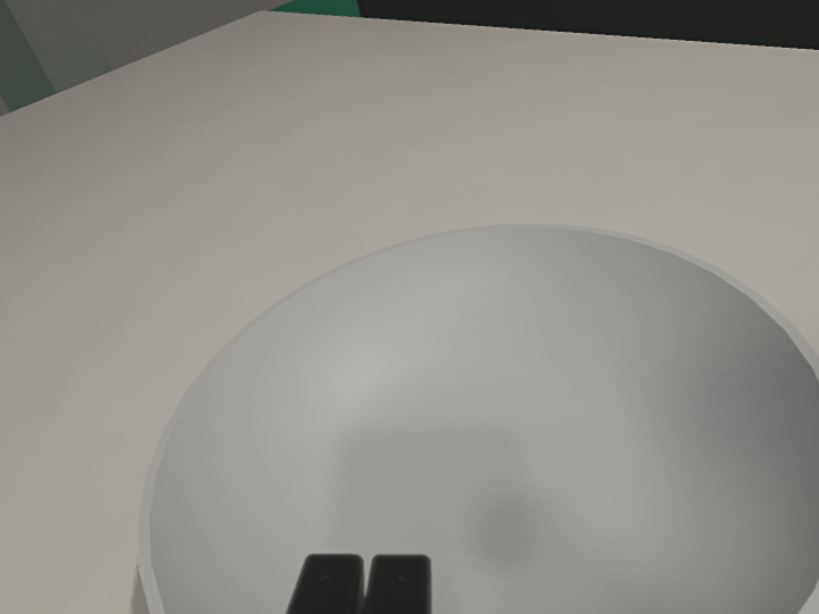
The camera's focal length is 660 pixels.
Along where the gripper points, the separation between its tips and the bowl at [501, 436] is 110mm.
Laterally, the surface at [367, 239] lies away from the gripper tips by 23mm left.
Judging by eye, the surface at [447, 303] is 242mm from the camera.
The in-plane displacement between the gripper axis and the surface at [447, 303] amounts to 15mm right and 21mm up.
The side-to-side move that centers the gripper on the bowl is 31mm right.
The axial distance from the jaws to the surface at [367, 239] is 240mm.
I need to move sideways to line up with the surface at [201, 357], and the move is 89mm left.
